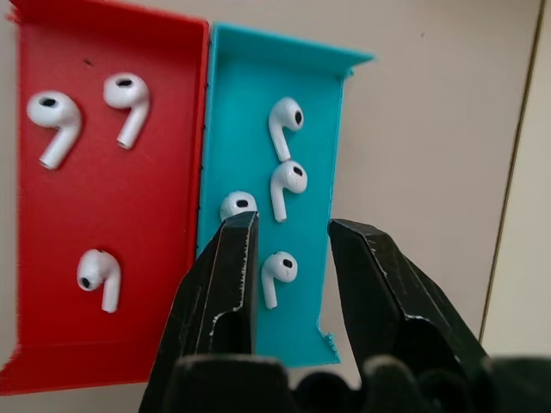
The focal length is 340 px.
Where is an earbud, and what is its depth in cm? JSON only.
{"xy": [125, 89], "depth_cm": 13.8}
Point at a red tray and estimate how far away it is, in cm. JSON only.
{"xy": [119, 201], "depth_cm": 14.8}
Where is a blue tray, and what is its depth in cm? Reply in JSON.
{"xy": [256, 68], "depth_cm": 15.7}
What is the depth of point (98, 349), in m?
0.148
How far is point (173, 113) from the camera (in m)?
0.150
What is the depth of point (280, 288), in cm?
17.4
